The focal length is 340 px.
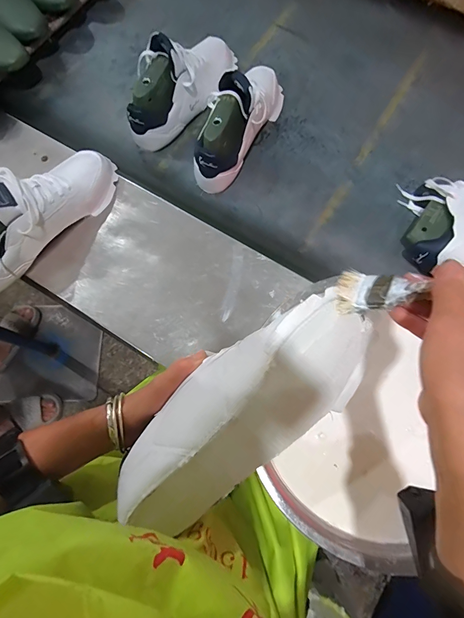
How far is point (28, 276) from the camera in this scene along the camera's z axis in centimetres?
56.1

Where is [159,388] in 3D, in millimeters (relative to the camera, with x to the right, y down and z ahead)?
(-76, 82, 349)

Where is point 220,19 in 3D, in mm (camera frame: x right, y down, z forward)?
(-26, -650, 752)

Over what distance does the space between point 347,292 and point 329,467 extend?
9.19 inches

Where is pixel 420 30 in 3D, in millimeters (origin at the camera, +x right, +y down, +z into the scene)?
(416, -618, 742)

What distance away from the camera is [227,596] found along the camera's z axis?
21.9cm

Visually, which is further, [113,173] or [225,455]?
[113,173]

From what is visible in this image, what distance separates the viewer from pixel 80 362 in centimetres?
124.5

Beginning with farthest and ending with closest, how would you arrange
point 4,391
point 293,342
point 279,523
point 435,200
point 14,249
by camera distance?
point 4,391
point 435,200
point 14,249
point 279,523
point 293,342

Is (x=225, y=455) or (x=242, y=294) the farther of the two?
(x=242, y=294)

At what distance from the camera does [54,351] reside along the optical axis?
1.22 meters

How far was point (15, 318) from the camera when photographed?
1.23 m

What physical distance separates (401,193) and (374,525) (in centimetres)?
54.3

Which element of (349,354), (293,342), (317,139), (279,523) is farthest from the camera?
(317,139)

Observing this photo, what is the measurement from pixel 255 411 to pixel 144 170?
565 mm

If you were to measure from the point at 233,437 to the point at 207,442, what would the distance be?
0.02m

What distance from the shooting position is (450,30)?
736 mm

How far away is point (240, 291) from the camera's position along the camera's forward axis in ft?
1.76

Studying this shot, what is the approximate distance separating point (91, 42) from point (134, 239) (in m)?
0.52

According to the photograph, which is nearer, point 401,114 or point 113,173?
point 113,173

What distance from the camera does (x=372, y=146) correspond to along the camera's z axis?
657mm

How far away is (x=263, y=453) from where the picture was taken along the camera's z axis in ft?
1.03

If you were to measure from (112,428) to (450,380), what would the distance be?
0.30 metres
